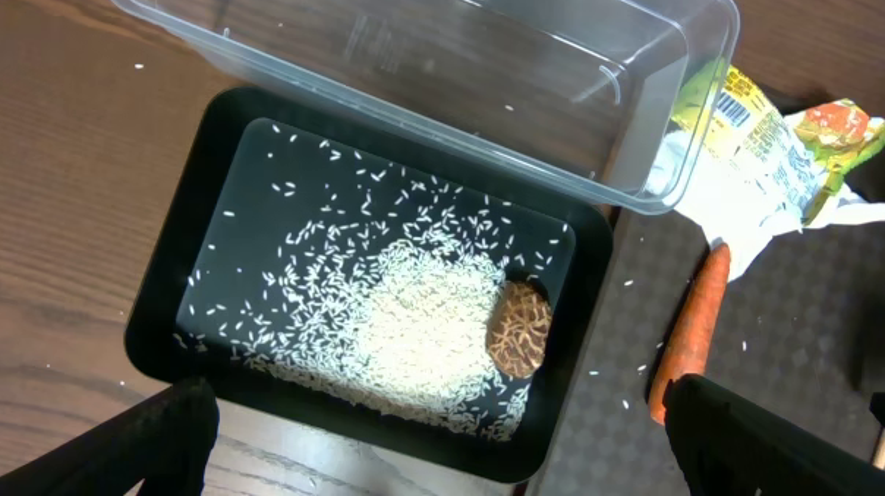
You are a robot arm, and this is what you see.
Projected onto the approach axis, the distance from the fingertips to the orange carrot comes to 0.197 m.
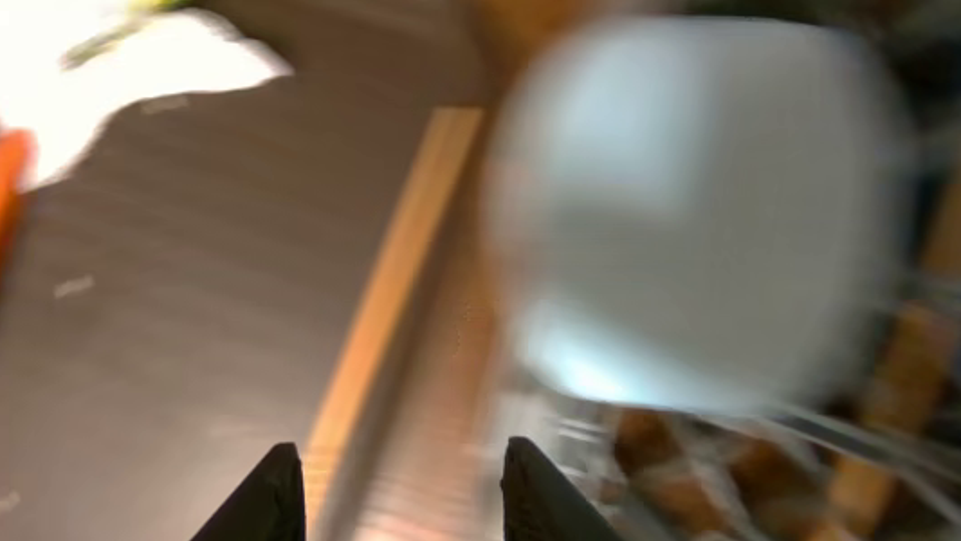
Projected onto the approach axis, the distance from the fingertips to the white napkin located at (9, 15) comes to 0.209 m.
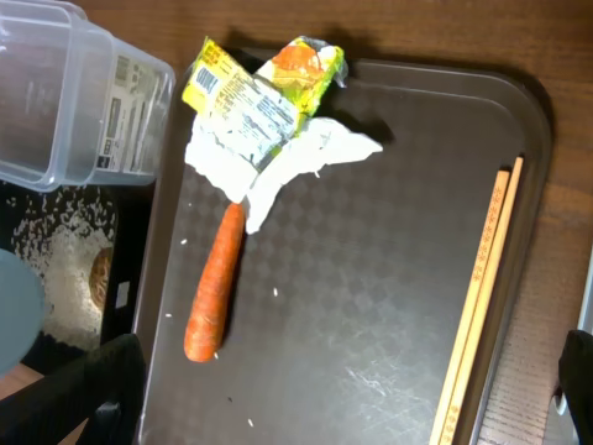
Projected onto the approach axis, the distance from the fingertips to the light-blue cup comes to 0.166 m.
